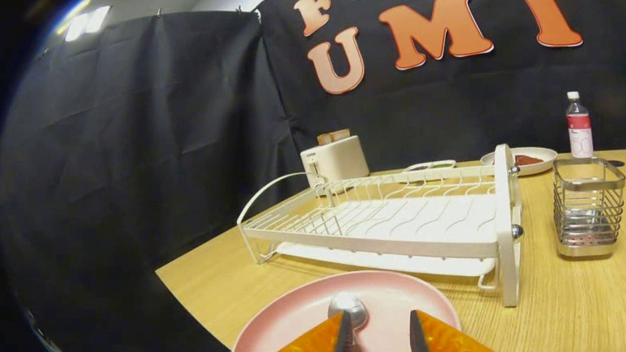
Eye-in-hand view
the white dish rack seen at (416,222) compared to the cream toaster seen at (335,157), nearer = white dish rack
distance camera to the plastic bottle seen at (579,125) (metres) = 0.339
camera distance the spot at (183,73) minus the pink plate seen at (408,291) (metres) = 0.805
the spot at (353,40) observed depth (metres) = 0.893
depth at the spot at (245,248) (metres) = 0.541
the spot at (324,114) observed depth (metres) = 1.104
the spot at (469,230) depth (from camera) (metres) = 0.280
depth of the spot at (501,94) (metres) = 0.588
